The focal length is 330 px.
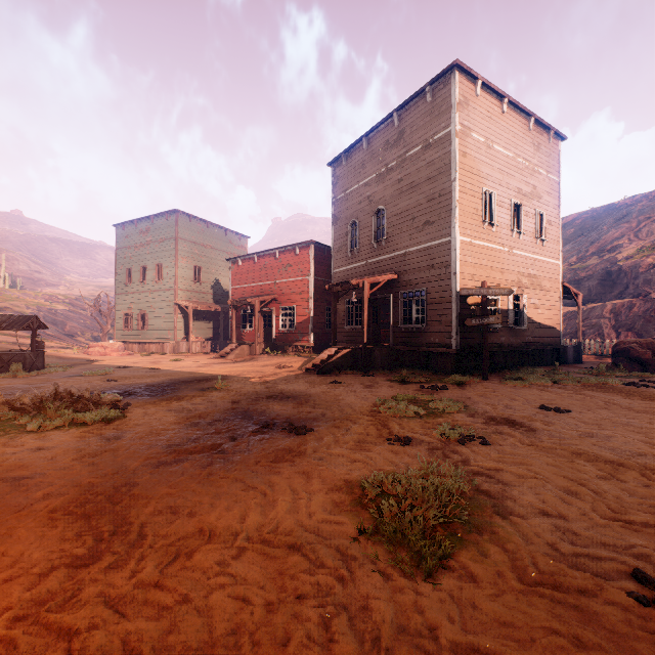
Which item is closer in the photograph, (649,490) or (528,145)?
(649,490)

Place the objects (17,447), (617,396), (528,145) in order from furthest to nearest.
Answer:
(528,145)
(617,396)
(17,447)

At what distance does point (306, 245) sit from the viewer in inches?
785

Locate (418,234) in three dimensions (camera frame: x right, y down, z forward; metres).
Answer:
(3.64, -3.72, 13.15)

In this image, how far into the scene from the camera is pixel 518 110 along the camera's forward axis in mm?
13969

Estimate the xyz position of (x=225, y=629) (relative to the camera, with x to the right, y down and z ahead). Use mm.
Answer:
(-576, 1710, 1852)

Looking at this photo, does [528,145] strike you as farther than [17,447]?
Yes

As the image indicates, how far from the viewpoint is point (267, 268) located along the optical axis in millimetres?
22094

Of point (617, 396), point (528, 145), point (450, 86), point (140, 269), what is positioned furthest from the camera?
point (140, 269)

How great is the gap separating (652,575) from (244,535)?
2.94m

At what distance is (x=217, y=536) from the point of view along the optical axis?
2.70 meters

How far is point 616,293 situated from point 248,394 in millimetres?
33008

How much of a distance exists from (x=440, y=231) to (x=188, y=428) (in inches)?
422

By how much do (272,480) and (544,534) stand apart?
2620 mm

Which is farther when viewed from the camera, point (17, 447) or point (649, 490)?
point (17, 447)

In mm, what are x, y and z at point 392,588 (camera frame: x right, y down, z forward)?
(428, 1722, 2156)

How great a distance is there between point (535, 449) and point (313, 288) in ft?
53.0

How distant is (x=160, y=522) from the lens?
113 inches

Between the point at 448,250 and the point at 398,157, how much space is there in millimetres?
5224

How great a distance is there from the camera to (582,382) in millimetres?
9906

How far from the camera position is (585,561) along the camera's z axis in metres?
2.42

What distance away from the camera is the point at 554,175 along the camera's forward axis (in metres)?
15.7

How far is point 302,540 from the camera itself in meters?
2.60
